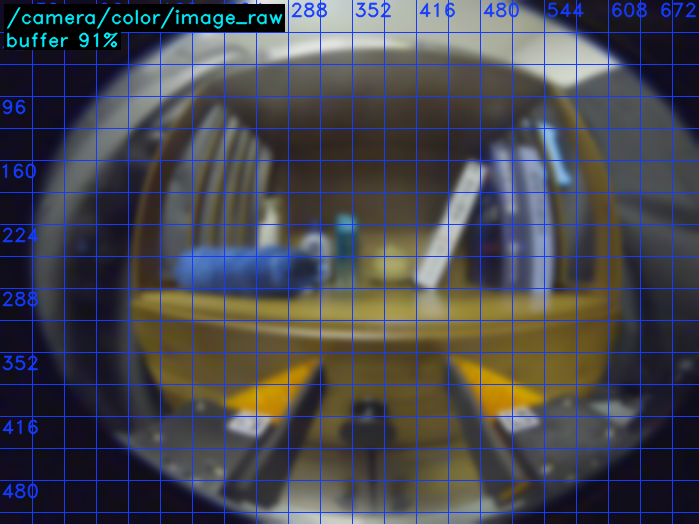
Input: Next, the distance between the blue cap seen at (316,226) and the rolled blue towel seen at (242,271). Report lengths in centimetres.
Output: 25.1 centimetres
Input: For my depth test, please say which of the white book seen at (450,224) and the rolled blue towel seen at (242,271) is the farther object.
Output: The white book
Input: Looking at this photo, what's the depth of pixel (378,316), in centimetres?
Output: 17.4 centimetres
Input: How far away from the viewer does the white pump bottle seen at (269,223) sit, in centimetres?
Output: 46.2 centimetres
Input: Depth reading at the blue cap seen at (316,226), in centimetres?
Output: 47.0 centimetres
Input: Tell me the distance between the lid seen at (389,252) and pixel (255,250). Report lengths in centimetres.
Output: 23.0 centimetres
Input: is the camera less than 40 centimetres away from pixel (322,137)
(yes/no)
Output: No
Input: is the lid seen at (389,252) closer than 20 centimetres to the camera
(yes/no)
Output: No
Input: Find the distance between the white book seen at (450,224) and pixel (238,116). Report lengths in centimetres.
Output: 45.7 centimetres
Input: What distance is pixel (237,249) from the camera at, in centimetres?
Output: 26.7 centimetres
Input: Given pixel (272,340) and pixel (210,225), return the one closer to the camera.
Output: Pixel (272,340)
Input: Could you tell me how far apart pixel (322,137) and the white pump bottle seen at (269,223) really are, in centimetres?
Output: 25.6 centimetres
